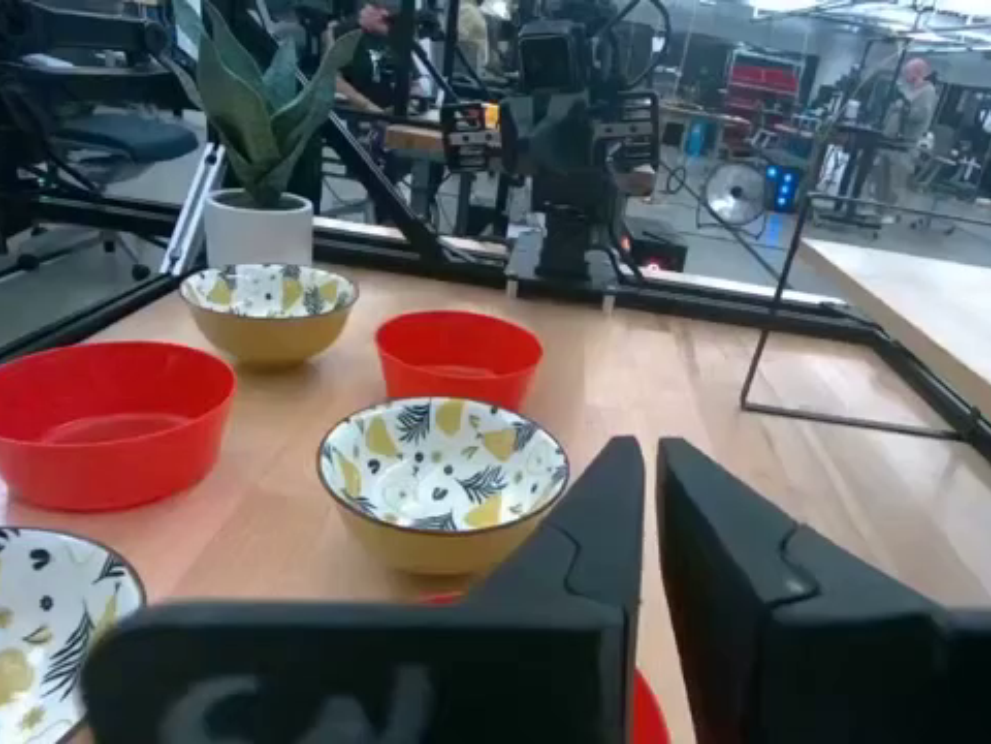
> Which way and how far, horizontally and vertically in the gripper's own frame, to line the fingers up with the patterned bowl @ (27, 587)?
Left 20.6 cm and down 9.8 cm
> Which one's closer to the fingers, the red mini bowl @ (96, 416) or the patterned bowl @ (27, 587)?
The patterned bowl
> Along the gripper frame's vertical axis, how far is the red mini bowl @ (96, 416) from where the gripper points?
Down 10.3 cm
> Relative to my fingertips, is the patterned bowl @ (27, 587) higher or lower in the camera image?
Lower
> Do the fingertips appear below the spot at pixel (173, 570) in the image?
No
